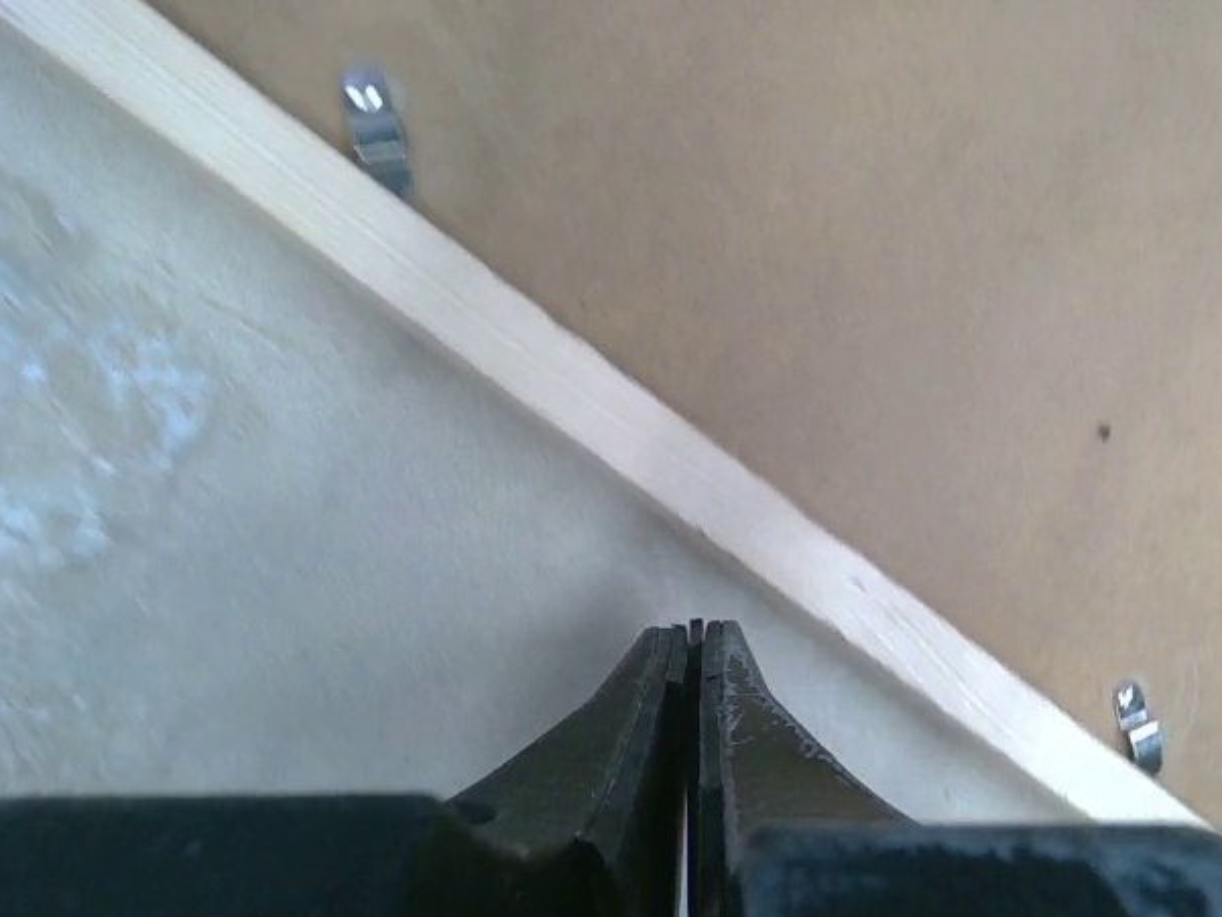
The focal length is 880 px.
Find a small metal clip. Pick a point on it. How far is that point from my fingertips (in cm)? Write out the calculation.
Where the fingertips would meet: pixel (695, 644), depth: about 14.8 cm
Small metal clip: pixel (371, 116), depth: about 14.5 cm
Ahead = object depth - fingertip depth = 14.5 - 14.8 = -0.3 cm
Right of the fingertips: about -5.4 cm
Down from the fingertips: about -8.8 cm
Total distance = sqrt(ahead^2 + right^2 + down^2) = sqrt((-0.3)^2 + (-5.4)^2 + (-8.8)^2) = 10.3 cm
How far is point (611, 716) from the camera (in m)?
0.099
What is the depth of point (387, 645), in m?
0.155
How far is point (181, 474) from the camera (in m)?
0.144
